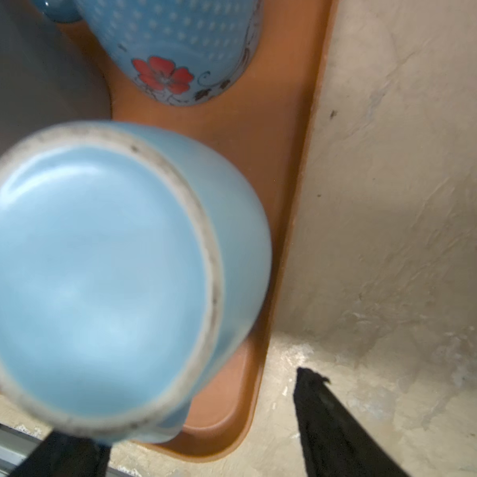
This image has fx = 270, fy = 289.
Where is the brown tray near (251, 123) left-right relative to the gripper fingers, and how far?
right 2.5 cm
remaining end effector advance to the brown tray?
9.3 cm
